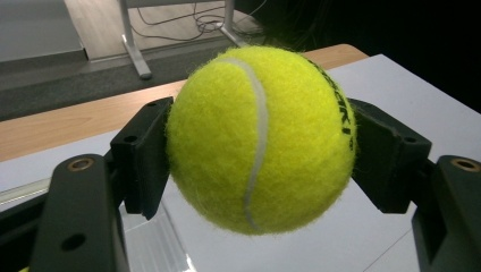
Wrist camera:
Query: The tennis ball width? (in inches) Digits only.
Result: 2.7
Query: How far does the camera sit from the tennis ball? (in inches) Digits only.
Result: 2.9
